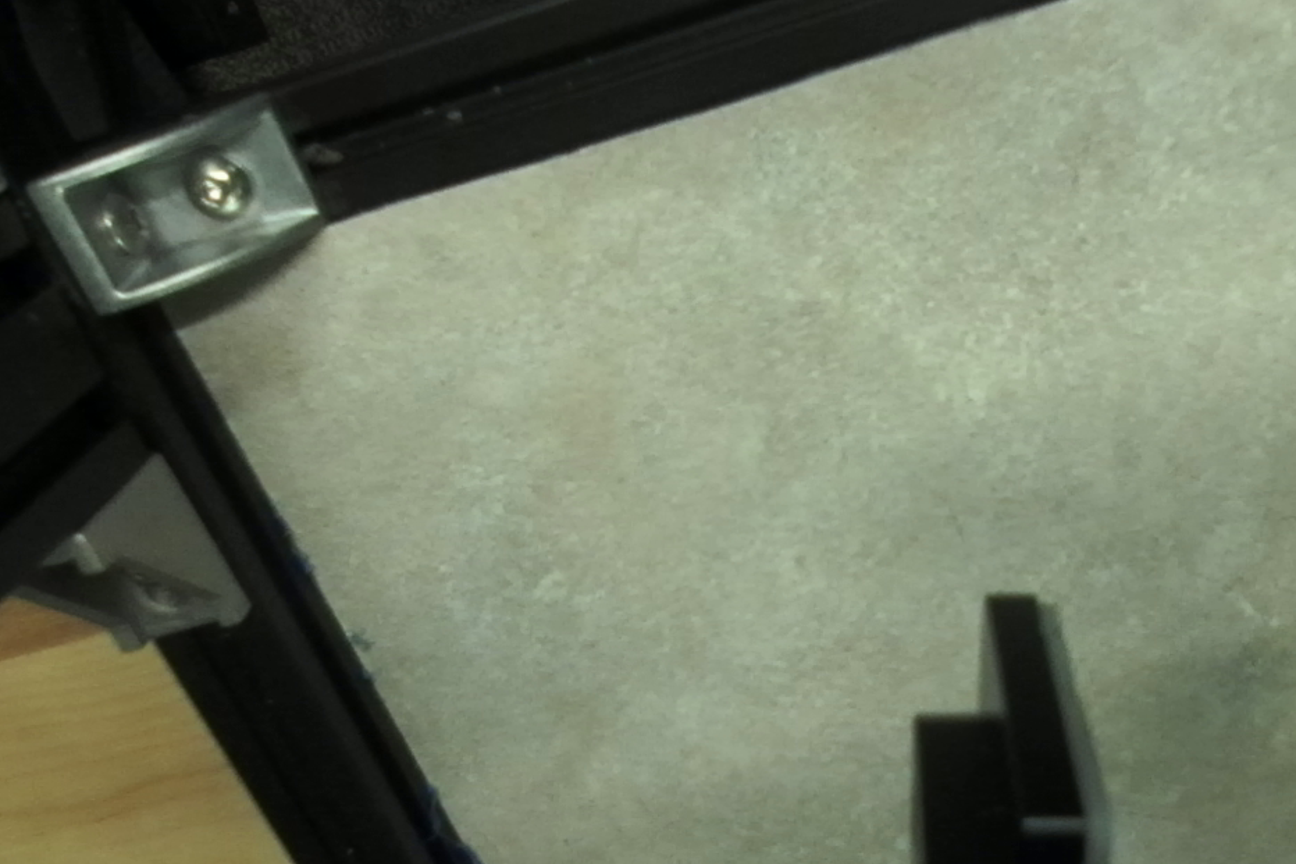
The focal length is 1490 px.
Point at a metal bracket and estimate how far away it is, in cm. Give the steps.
Pixel: (182, 202)
Edges: (61, 255), (297, 156)
Span in the image = √((297 - 61)² + (255 - 156)²) = 256 px
Actual span ≈ 3.5 cm
Depth = focal length × actual span / span in the image = 1490 × 3.5 / 256 = 20.4 cm
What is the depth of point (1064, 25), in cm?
21.1
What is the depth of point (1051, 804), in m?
0.11
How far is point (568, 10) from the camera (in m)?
0.21
